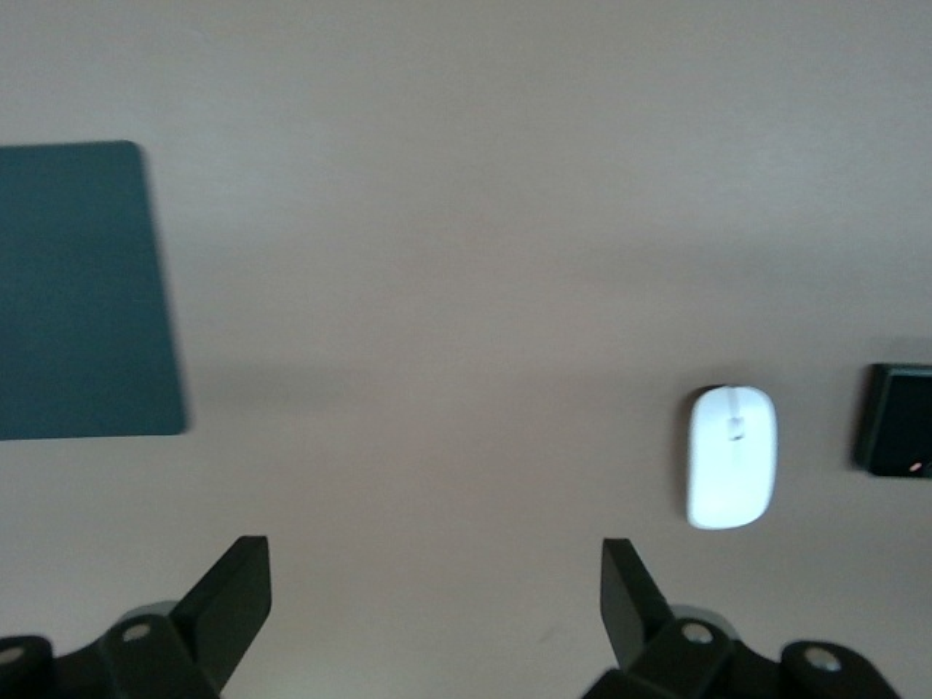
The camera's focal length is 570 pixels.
The Euclidean distance from the gripper fingertips to the mouse at column 733, row 425 is 29.8 cm.
